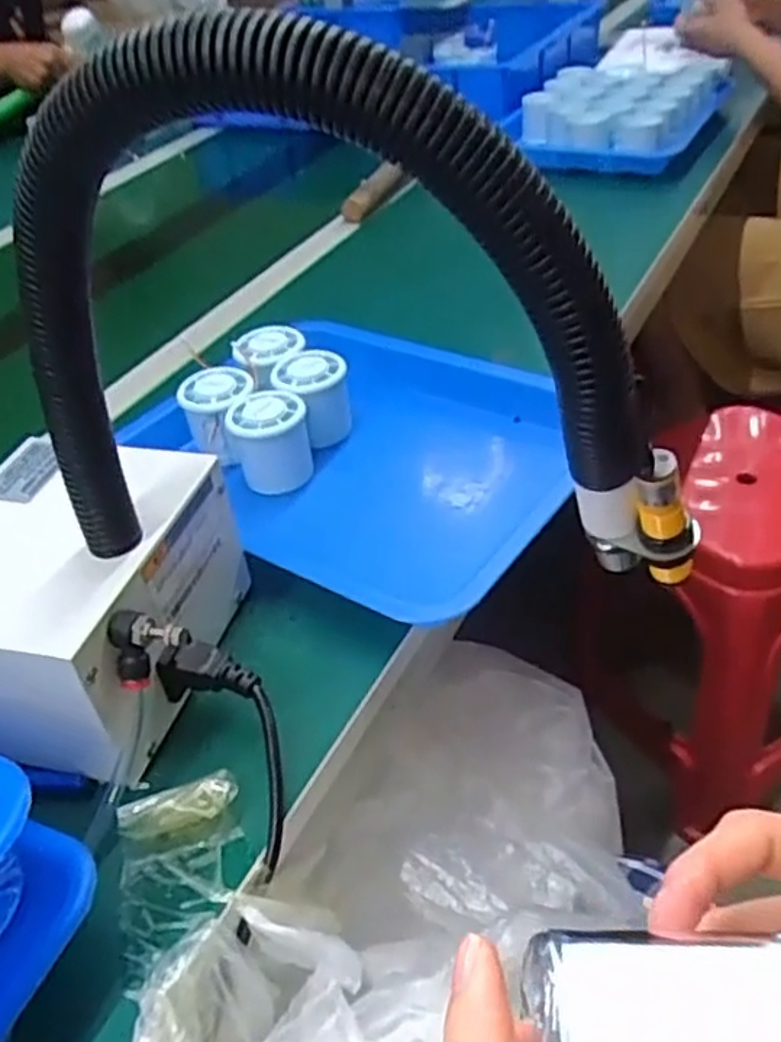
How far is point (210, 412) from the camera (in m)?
0.633
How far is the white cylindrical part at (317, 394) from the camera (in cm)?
66.3
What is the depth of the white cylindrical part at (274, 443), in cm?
63.1
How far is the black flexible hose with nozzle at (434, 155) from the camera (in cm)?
32.9
